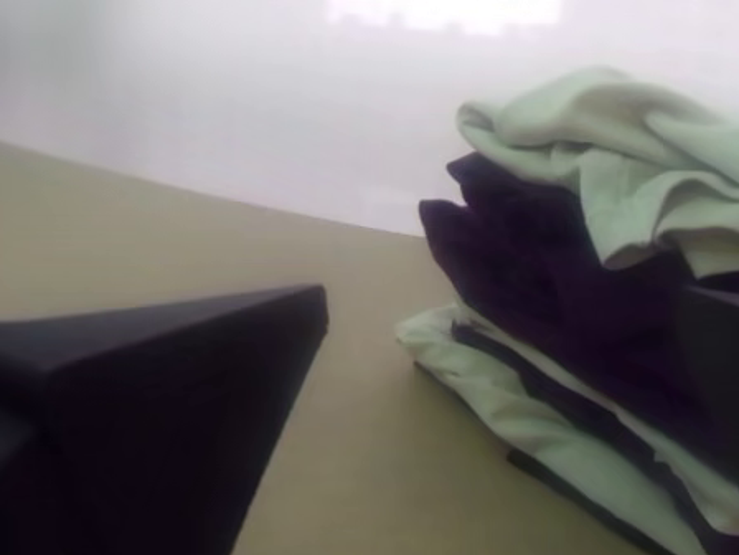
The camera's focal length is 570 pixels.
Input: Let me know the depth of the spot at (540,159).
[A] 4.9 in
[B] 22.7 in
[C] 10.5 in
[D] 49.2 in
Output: C
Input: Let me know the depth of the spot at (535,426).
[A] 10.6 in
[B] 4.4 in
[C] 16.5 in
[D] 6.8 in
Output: A
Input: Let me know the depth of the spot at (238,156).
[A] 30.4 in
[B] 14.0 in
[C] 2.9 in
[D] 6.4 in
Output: A
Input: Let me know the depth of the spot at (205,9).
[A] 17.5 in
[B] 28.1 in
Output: B
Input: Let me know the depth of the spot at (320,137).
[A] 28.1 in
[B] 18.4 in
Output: A
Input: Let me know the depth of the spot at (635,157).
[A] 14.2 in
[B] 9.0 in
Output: B
